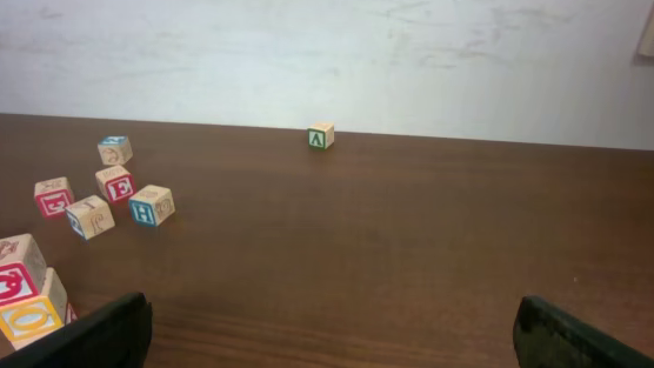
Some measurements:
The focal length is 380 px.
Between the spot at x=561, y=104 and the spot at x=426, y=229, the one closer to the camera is the spot at x=426, y=229.
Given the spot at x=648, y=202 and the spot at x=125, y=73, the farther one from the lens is the spot at x=125, y=73.
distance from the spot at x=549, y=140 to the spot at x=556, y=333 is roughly 61 cm
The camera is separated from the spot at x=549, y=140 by 59 cm.
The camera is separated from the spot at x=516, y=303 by 32 cm.
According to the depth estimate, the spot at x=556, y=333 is 8 cm from the camera.
